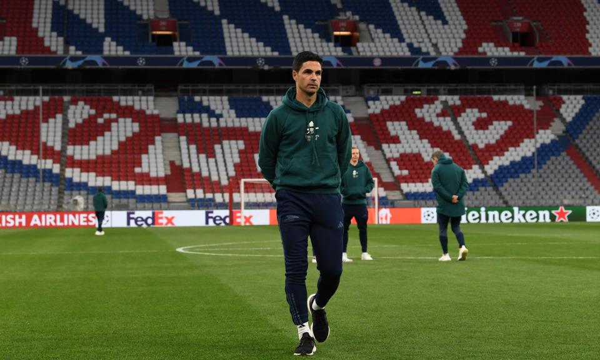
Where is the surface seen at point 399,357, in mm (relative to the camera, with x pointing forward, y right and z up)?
(6688, 800, -1430)

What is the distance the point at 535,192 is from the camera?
47.6 meters

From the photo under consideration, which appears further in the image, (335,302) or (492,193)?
(492,193)

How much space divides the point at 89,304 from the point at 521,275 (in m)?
6.98

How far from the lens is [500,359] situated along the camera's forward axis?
21.4ft

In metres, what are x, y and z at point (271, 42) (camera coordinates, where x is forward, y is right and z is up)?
(54.53, -1.87, 9.03)

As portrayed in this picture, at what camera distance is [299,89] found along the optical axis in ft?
23.2

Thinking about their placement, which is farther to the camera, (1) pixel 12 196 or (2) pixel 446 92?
(2) pixel 446 92

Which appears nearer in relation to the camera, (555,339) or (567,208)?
(555,339)

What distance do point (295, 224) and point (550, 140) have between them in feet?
159

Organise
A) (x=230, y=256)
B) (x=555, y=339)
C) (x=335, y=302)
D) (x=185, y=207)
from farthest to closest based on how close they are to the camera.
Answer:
(x=185, y=207), (x=230, y=256), (x=335, y=302), (x=555, y=339)

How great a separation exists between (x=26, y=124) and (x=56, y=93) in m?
4.12

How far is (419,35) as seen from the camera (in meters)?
55.9

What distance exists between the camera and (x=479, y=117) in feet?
178

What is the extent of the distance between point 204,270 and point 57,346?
25.4 feet

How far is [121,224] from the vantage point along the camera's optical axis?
138 feet

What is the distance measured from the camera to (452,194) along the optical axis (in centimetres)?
1645

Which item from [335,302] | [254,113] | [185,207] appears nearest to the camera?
[335,302]

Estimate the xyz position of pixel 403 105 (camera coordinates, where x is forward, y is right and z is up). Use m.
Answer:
(55.09, 6.88, 4.93)

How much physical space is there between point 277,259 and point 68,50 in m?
38.3

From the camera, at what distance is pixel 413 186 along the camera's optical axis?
47.8 metres

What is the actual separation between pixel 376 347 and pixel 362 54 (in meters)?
48.3

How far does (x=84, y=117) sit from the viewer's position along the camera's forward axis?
51.2 metres
